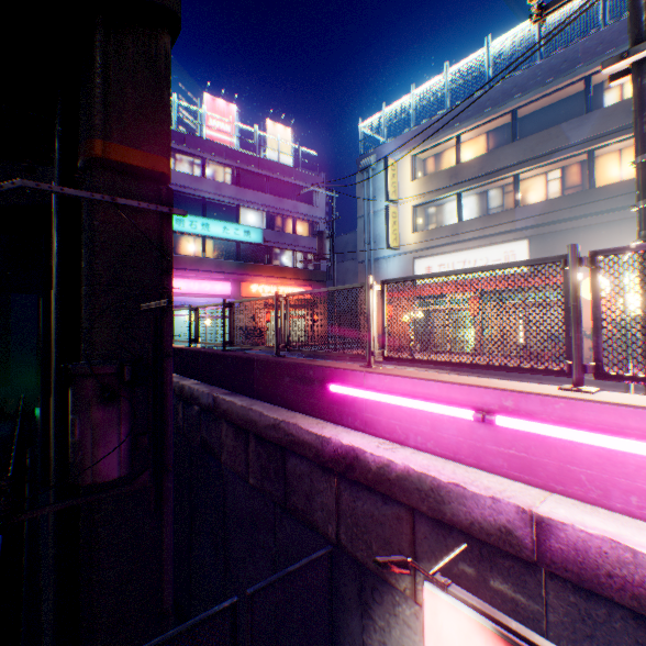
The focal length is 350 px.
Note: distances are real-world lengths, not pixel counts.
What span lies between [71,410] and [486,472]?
17.3 ft

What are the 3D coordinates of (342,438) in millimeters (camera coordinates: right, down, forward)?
(236, 1402, 4318)

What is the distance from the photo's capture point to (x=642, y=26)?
319 cm

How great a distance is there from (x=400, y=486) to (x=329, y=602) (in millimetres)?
2203

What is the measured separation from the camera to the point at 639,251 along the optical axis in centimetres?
288

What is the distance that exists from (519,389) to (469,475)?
2.97 ft

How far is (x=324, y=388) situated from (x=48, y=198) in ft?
59.8

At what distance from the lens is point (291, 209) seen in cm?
3115

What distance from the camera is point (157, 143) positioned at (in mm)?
7059

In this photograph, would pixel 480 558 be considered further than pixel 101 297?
No

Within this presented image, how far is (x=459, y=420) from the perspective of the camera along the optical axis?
3629 millimetres

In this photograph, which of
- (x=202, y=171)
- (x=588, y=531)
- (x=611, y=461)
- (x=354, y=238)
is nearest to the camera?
(x=588, y=531)

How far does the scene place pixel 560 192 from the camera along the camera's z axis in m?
15.1

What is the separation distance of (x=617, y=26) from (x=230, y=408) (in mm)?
18939

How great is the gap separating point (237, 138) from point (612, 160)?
2732cm

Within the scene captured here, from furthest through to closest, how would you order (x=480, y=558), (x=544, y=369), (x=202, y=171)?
(x=202, y=171) → (x=544, y=369) → (x=480, y=558)

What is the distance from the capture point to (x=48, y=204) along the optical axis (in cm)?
1649

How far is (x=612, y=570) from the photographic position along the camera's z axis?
2265 mm

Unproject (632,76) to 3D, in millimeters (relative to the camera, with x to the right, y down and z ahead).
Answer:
(2980, -2380, 3279)

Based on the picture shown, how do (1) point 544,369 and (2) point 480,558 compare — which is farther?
(1) point 544,369

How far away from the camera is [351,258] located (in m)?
38.4

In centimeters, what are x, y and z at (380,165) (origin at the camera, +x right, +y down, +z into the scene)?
(362, -992, 2172)

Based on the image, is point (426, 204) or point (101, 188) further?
point (426, 204)
